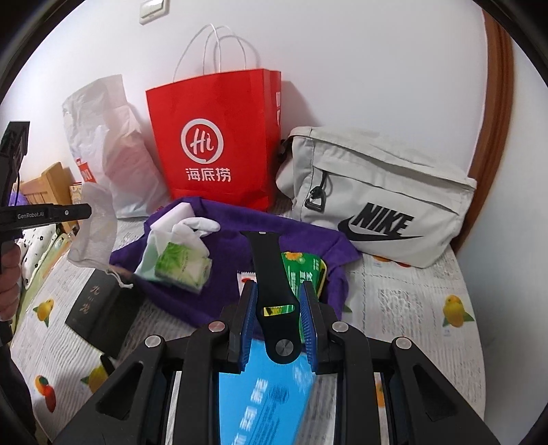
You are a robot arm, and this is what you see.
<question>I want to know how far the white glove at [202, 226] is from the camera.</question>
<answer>approx. 33 centimeters</answer>
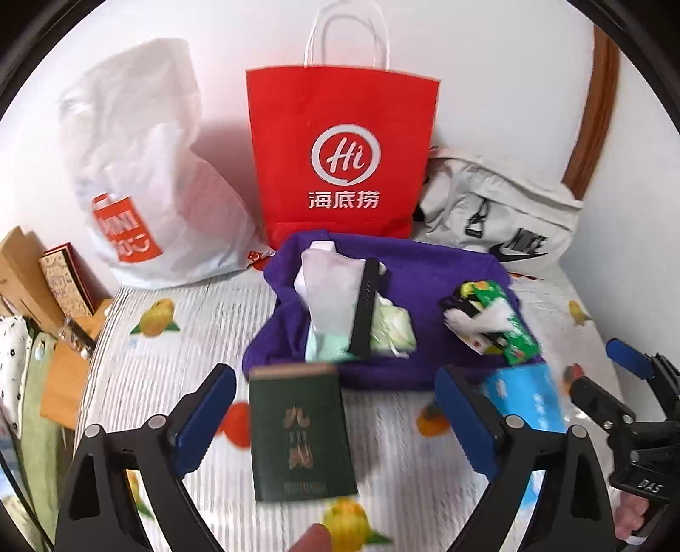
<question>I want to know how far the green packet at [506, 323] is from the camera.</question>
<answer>approx. 27 centimeters</answer>
